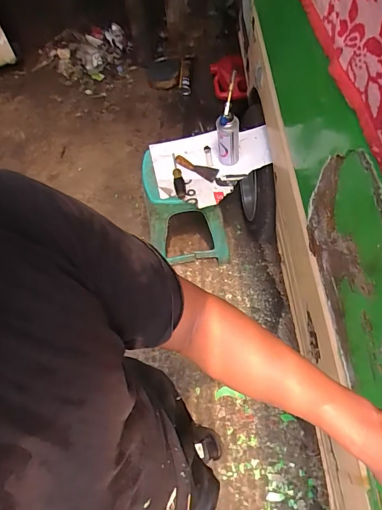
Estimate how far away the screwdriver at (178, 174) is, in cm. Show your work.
Opposite edges: (174, 154), (181, 199)
Physical size parallel to the image plane ≈ 14.9 cm
Size in pixels = √((181 − 174)² + (199 − 154)²) = 46 px
Focal length ≈ 360 px
Depth = focal length × physical size ÷ size in pixels = 360 × 14.9 ÷ 46 = 116.6 cm
